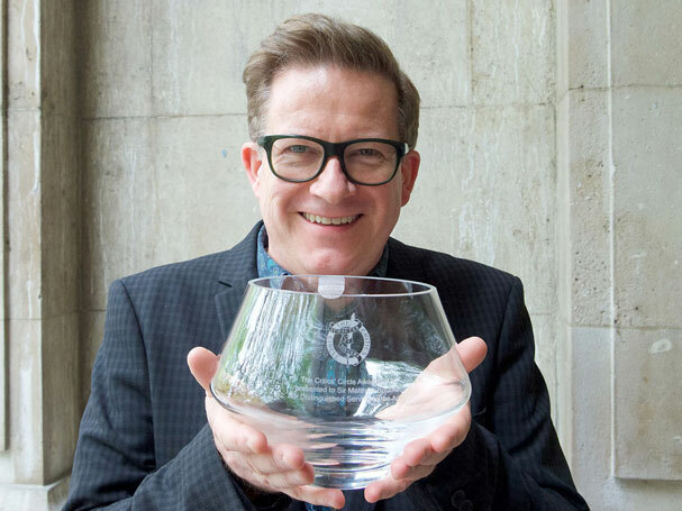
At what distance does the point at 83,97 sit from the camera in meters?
3.05

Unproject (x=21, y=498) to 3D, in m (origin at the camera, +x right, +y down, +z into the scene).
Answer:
(-1.44, 1.09, 2.76)

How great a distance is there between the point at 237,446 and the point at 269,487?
0.20 metres

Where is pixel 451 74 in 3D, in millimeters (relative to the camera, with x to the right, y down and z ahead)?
(497, -818, 2828)

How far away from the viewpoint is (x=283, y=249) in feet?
4.99

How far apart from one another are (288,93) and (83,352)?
215 centimetres

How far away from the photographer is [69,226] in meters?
2.95

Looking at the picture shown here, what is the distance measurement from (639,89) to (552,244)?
0.74 m

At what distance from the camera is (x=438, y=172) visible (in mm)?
2840

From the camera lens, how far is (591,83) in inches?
96.3

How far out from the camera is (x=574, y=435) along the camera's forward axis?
2470 mm

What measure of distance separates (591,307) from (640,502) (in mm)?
797

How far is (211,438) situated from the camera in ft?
3.19

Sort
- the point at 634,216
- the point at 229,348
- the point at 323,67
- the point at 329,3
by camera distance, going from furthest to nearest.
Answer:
1. the point at 329,3
2. the point at 634,216
3. the point at 323,67
4. the point at 229,348

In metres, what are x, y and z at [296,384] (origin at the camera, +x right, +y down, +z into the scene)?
(-0.05, 0.15, 0.73)

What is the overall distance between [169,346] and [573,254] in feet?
5.36

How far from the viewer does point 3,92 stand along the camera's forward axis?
2714 millimetres

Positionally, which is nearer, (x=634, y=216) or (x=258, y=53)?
(x=258, y=53)

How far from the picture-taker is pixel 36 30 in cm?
273

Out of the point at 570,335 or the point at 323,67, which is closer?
the point at 323,67

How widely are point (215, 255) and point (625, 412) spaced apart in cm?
169

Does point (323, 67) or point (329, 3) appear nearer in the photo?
point (323, 67)

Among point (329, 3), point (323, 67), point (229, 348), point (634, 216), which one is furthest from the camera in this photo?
point (329, 3)
